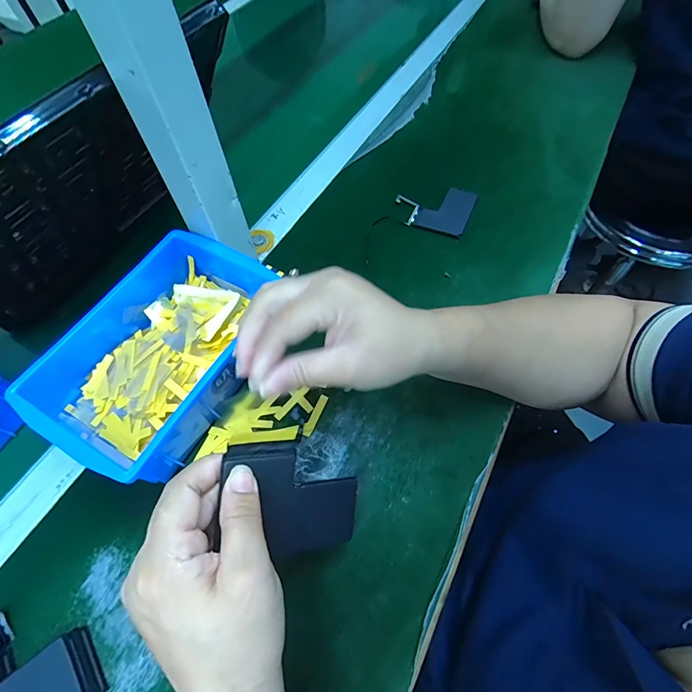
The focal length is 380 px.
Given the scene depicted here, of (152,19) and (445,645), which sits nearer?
(152,19)

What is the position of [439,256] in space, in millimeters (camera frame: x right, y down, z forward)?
(105, -100, 422)

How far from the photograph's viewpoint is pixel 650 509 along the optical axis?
0.653 feet

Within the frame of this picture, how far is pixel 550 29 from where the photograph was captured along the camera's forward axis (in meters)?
0.628

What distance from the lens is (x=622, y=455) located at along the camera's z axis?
231 millimetres

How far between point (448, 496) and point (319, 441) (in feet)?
0.370

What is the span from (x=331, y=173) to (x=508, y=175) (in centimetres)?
22.7

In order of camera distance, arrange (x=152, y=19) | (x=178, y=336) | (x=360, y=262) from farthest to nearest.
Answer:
(x=360, y=262) > (x=178, y=336) > (x=152, y=19)

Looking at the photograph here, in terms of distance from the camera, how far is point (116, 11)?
8.12 inches

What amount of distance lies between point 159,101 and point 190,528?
261mm

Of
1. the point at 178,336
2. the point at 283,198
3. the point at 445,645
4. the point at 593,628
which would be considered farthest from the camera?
the point at 283,198

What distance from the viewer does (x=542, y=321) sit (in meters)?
0.285

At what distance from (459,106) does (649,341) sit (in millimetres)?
463

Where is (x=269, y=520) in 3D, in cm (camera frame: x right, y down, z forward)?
(-4.3, 9.7, 20.9)

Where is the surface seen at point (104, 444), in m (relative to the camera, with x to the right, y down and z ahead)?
(-0.200, 0.081, 0.314)

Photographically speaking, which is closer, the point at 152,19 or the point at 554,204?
the point at 152,19

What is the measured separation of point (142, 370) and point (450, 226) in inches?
14.11

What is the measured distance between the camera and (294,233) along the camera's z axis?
1.494 ft

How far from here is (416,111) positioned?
1.841ft

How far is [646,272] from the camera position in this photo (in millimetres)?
1051

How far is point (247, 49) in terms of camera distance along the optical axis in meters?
1.650

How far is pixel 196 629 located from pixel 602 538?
0.688ft
